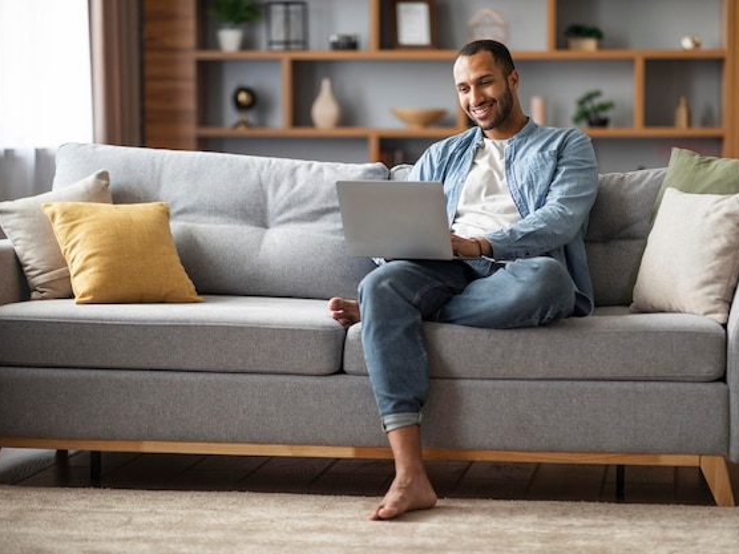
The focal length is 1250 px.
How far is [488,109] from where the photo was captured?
3.29m

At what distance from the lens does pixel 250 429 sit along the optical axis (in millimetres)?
2991

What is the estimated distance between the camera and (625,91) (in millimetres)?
6372

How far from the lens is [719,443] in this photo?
9.28 ft

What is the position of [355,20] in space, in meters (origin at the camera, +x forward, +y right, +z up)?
(6.50, -0.07, 1.33)

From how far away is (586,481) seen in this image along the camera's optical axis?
3195 mm

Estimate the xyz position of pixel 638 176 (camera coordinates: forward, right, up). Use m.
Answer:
(3.46, 0.75, 0.28)

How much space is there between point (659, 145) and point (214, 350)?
395 centimetres

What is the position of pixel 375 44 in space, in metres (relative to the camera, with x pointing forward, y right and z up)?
(6.22, 0.03, 1.16)

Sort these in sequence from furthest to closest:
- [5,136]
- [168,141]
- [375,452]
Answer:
[168,141], [5,136], [375,452]

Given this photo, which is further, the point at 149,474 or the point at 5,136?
the point at 5,136

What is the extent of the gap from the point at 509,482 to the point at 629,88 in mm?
3636

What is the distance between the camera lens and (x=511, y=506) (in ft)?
9.32

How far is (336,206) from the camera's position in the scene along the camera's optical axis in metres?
3.61

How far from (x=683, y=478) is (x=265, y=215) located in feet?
4.59

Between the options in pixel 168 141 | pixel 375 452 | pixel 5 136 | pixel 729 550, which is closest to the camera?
pixel 729 550

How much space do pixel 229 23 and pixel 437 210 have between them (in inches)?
156

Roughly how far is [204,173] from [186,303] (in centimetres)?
54

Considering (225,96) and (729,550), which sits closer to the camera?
(729,550)

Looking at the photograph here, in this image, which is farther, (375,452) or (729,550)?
(375,452)

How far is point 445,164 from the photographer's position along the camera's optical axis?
11.1ft

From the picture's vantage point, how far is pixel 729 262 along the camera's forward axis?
296 cm

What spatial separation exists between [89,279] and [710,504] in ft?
5.43
